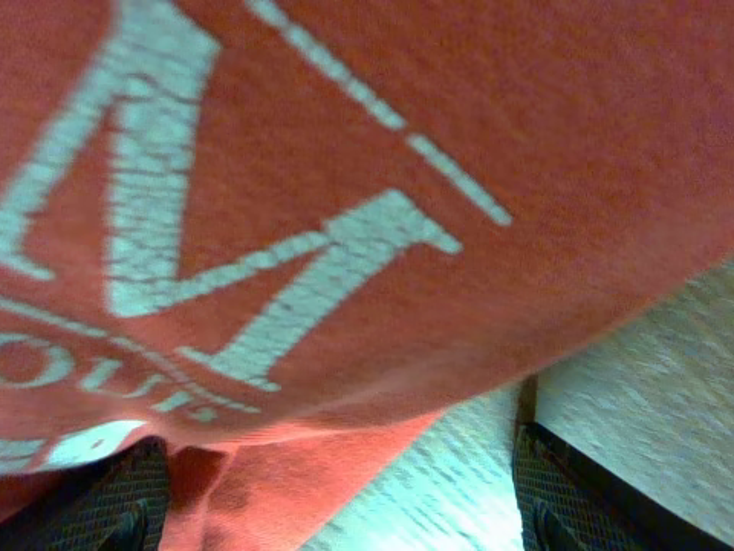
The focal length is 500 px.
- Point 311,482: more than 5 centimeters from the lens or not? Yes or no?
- Yes.
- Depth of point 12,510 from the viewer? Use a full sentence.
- From where the picture was taken, point 12,510 is about 7.7 centimeters away.
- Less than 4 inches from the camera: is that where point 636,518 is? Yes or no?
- Yes.
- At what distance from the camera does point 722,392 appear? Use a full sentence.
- The camera is separated from point 722,392 by 9.3 centimeters.
